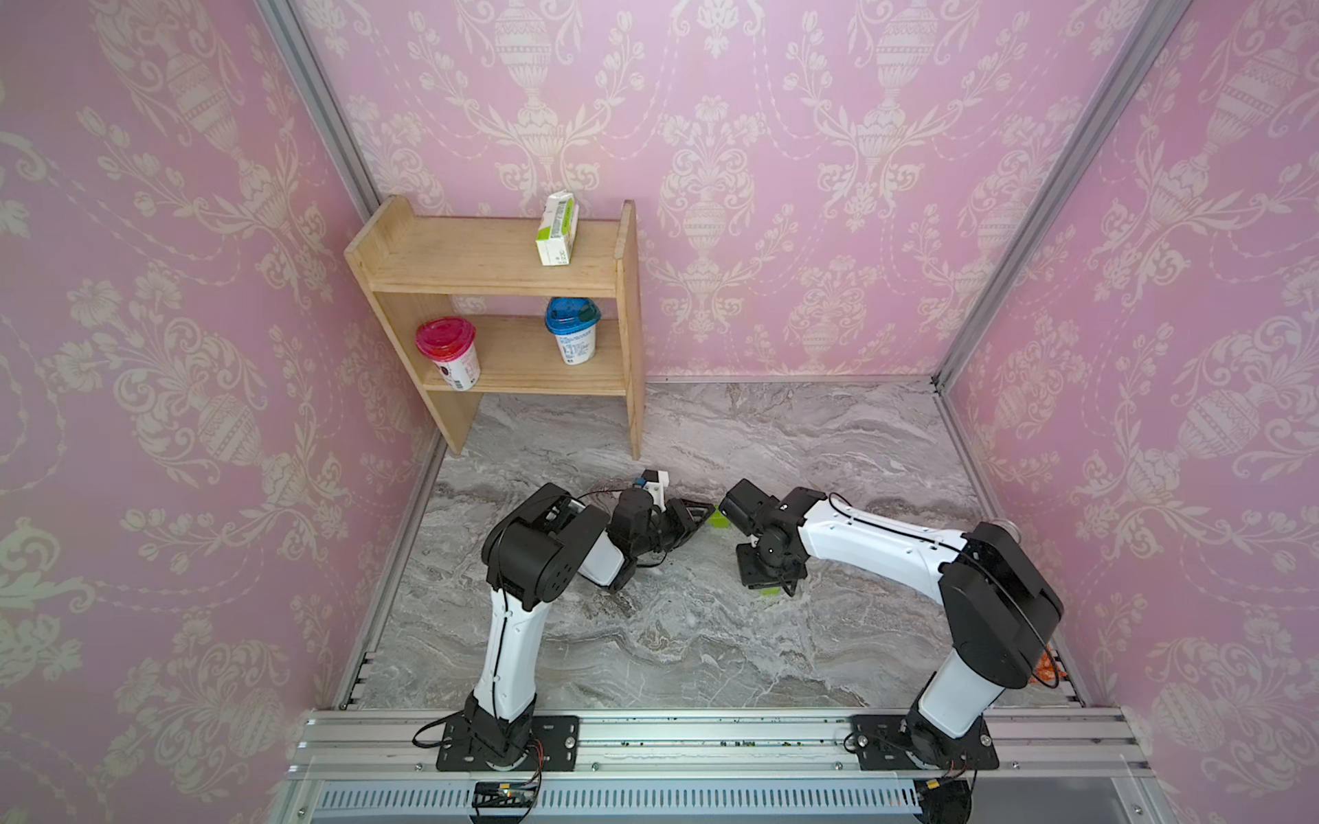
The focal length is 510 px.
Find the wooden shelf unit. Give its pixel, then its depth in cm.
(469, 307), 110.6 cm
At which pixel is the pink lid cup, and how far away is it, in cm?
(449, 341), 84.2 cm
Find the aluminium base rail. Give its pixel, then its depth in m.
(705, 765), 0.743 m
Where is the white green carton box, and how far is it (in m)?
(554, 235), 0.763 m
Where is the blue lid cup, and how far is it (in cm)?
(572, 320), 88.9 cm
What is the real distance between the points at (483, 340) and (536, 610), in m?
0.618
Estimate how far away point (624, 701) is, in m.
0.795
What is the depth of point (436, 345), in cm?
84.1
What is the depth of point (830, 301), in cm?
109.1
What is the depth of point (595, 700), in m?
0.797
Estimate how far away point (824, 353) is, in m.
1.202
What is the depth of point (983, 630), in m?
0.455
